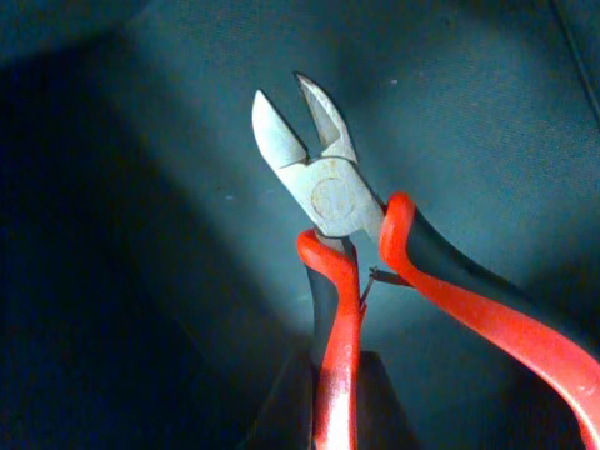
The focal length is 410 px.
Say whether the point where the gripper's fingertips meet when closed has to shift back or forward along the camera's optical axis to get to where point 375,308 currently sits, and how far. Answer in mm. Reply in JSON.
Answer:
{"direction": "forward", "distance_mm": 71}

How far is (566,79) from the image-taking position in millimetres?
127

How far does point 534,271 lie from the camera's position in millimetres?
152

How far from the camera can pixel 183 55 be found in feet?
0.461

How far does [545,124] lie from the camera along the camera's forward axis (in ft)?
0.437

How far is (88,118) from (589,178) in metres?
0.182

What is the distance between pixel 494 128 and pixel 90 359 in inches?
6.13

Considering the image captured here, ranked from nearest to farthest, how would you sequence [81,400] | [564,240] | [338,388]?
1. [338,388]
2. [81,400]
3. [564,240]

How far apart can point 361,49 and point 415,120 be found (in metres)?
0.030

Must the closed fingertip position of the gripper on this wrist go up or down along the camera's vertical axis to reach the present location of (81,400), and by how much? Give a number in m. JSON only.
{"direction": "down", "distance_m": 0.018}

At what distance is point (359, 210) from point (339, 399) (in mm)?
38

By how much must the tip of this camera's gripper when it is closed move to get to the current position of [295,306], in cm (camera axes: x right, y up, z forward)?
(-0.9, 0.1, 7.5)

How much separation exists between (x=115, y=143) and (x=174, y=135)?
0.075 feet

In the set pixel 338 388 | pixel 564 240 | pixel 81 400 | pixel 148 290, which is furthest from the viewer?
pixel 148 290

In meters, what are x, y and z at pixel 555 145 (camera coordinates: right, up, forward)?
(0.090, 0.028, 0.135)

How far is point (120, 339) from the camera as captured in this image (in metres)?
0.153

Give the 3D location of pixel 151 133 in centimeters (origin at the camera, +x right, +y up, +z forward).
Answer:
(-5.3, 3.3, 15.1)

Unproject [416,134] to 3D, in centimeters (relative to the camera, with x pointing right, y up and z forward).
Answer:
(4.1, 3.2, 14.0)

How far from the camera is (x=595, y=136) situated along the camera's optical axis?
0.132 meters

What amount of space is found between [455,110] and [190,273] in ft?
0.393

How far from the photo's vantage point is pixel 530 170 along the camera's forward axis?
5.49 inches

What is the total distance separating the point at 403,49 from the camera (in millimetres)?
131

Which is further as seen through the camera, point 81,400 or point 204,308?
point 204,308

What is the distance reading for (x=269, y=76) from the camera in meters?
0.139

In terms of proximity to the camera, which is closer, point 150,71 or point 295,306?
point 150,71

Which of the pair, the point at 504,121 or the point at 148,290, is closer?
the point at 504,121

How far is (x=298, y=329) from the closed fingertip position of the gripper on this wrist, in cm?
7.9
